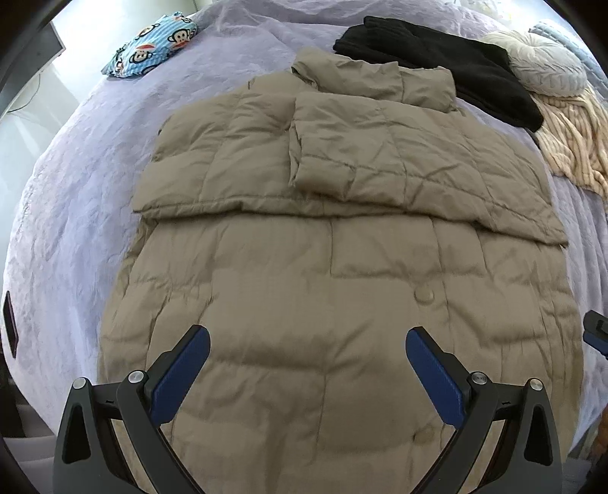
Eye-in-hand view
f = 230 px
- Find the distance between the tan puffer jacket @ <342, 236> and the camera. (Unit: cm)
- I'd say 17.5 cm.
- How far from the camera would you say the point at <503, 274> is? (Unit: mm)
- The camera is 156 mm from the point at <503, 274>.
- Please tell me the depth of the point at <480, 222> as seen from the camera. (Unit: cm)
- Maybe 17.3 cm.
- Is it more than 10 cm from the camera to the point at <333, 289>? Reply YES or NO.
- YES
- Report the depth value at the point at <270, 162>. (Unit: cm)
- 18.5 cm, roughly.
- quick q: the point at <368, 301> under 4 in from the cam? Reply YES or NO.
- NO
